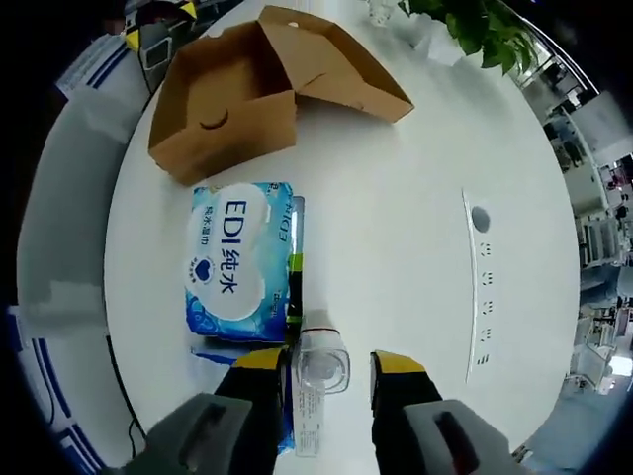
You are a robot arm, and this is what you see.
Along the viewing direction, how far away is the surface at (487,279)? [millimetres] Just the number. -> 235
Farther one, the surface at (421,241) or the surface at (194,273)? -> surface at (421,241)
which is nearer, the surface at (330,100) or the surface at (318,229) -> surface at (330,100)
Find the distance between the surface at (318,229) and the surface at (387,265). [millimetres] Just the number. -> 84
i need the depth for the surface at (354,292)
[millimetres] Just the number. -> 217
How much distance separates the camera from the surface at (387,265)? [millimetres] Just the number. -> 223
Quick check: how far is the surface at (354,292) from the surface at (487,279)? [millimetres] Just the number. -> 201
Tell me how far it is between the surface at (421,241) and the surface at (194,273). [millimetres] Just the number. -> 236
